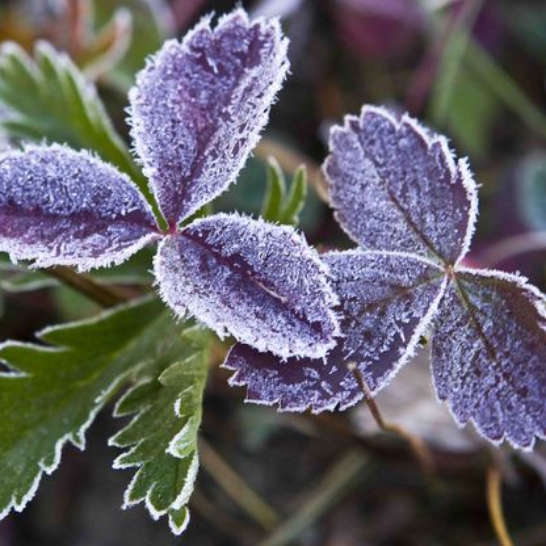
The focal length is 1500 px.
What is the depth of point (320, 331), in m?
0.177
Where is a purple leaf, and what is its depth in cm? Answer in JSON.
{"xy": [366, 330], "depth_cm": 18.6}
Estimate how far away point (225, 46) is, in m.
0.191
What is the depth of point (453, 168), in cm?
19.0
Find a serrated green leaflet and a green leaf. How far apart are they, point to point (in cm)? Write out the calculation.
Serrated green leaflet: at (33, 416), depth ≈ 20.1 cm
Green leaf: at (164, 433), depth ≈ 18.6 cm
Difference across the image ≈ 1.8 cm
Depth difference = 20.1 − 18.6 = 1.5 cm
Straight-line distance = √(difference across the image² + depth difference²) = √(1.8² + 1.5²) = 2.3 cm
